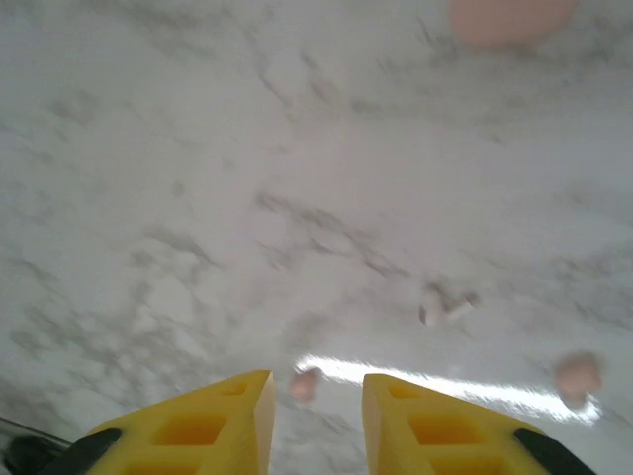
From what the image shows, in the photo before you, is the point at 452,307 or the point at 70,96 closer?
the point at 452,307

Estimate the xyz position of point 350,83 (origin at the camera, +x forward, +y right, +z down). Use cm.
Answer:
(25.5, 2.1, -10.2)

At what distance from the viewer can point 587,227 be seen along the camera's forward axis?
20.6 centimetres

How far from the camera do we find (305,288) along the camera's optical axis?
0.286 meters

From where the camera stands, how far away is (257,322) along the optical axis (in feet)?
1.009

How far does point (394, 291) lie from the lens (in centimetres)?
25.6

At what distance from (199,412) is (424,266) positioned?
197 millimetres

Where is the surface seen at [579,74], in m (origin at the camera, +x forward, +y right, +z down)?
(0.200, 0.137, -0.085)

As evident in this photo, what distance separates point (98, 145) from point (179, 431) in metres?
0.373

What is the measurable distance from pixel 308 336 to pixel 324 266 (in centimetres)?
5.6

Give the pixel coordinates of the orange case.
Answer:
(504, 15)

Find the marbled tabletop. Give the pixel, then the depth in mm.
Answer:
(246, 148), 296 mm

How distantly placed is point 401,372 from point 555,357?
0.092m

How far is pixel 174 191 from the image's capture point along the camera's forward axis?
33.2 centimetres

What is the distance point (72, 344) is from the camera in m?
0.420

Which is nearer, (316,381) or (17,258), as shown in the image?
(316,381)

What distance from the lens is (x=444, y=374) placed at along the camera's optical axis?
24.7 cm

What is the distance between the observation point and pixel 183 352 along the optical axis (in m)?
0.347

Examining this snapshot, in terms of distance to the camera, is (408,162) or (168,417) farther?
(408,162)
